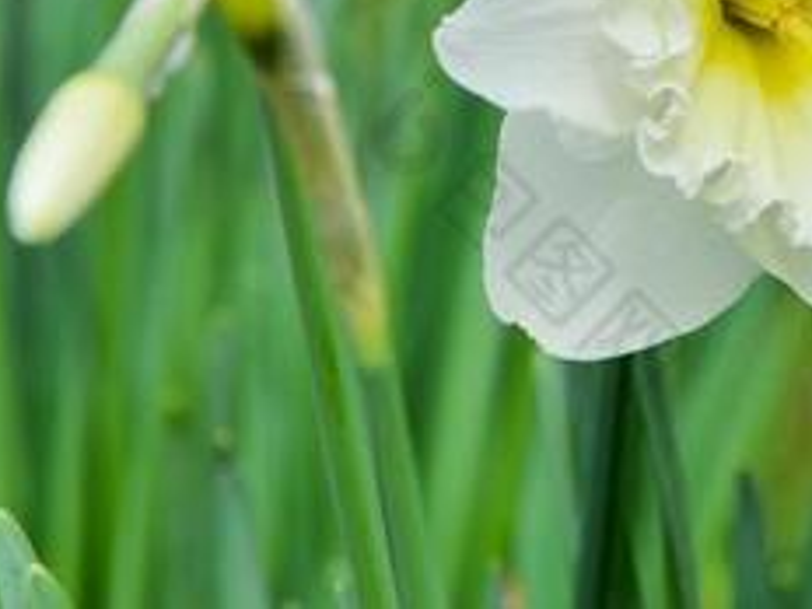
the white petal at x=600, y=250 breadth: 0.035 meters
